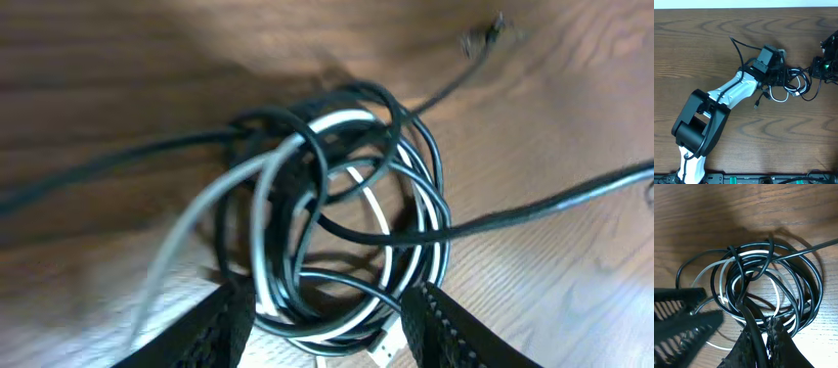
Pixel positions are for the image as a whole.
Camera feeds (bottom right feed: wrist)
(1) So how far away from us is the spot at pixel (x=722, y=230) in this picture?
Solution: 22.9 centimeters
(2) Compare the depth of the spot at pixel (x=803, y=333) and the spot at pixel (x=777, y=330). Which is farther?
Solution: the spot at pixel (x=803, y=333)
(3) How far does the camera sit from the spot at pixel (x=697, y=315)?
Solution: 14.4 centimeters
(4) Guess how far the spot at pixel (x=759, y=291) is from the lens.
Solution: 21.6 centimeters
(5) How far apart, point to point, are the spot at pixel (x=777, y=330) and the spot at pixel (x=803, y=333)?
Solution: 13.9 centimeters
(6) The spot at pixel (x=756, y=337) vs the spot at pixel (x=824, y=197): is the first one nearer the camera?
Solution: yep
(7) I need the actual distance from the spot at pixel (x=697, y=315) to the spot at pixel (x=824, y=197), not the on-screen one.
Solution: 16.9 centimeters
